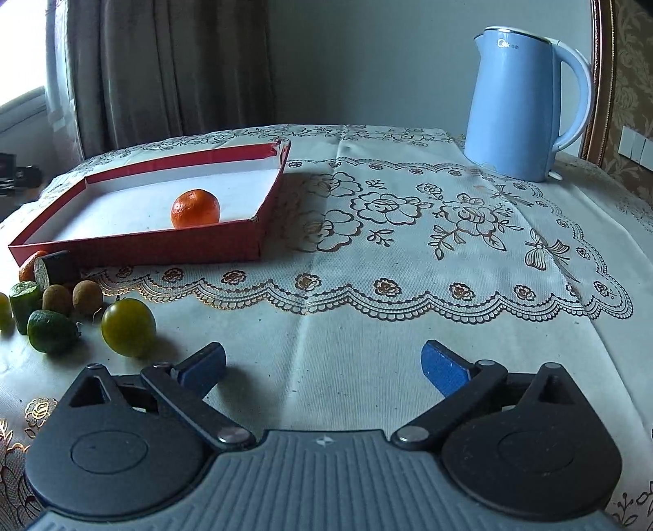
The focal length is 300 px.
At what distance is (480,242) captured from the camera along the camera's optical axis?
0.792 ft

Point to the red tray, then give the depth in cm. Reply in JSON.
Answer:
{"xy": [134, 245], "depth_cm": 20.6}

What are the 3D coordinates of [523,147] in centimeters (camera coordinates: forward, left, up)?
(34.7, -28.9, 17.9)

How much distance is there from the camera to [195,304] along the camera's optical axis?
191 millimetres

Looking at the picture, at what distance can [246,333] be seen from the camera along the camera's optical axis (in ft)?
0.564

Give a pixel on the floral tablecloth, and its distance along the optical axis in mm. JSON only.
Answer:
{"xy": [408, 228], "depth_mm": 255}

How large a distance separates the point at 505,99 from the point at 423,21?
749 mm

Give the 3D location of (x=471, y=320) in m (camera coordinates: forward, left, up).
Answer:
(0.175, -0.093, -0.030)

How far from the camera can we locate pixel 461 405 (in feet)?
0.217

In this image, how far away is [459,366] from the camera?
96 mm

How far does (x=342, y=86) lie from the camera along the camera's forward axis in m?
1.038

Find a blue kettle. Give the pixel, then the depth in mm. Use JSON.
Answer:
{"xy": [518, 102], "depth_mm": 316}

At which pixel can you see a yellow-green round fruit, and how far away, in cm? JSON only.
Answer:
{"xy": [128, 327], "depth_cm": 14.3}

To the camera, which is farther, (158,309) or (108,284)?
(108,284)

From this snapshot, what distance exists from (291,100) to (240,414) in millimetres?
1321

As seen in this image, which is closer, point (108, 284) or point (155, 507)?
point (155, 507)

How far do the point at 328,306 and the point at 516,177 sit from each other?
0.375 m

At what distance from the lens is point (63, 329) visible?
0.146m

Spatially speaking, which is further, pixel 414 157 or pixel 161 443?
pixel 414 157

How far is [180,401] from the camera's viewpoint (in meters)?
0.068

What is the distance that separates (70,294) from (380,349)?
0.765 ft
